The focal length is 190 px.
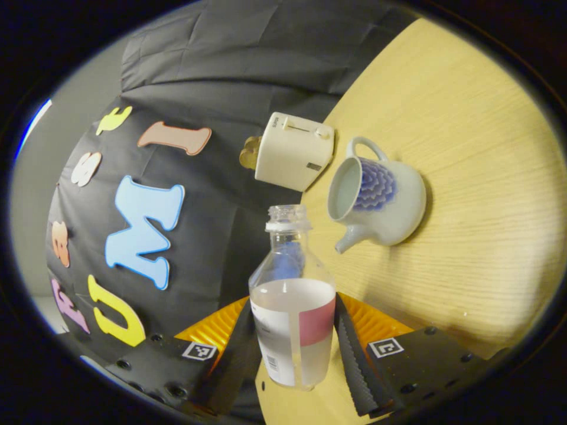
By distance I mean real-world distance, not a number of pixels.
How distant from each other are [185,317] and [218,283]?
196mm

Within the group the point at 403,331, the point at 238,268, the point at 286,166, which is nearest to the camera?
the point at 403,331

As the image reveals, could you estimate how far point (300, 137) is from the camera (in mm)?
355

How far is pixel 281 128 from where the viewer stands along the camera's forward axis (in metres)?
0.35

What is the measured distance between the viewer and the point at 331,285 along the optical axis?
109 mm

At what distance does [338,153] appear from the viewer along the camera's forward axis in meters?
0.38

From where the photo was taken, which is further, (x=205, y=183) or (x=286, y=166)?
(x=205, y=183)

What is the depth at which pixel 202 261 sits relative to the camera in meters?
0.51

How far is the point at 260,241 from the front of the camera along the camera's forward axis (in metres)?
0.56

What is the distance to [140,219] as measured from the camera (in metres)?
0.50

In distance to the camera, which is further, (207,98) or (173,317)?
(207,98)

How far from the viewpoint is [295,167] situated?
0.42 m

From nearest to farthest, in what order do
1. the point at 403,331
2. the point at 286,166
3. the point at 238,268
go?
the point at 403,331, the point at 286,166, the point at 238,268

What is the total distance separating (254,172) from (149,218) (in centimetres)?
39.2

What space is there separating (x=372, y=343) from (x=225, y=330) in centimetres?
8.2

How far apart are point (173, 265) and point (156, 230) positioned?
0.14 m

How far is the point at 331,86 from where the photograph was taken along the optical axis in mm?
488

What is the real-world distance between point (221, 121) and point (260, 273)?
0.71 meters

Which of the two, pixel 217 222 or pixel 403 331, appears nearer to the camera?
pixel 403 331

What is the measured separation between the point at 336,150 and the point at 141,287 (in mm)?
745

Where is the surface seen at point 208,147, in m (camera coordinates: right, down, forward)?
(-0.263, -0.258, 0.592)

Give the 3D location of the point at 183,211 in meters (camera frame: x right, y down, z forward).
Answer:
(-0.311, -0.006, 0.532)

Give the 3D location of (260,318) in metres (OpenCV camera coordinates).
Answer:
(-0.015, 0.077, 0.103)
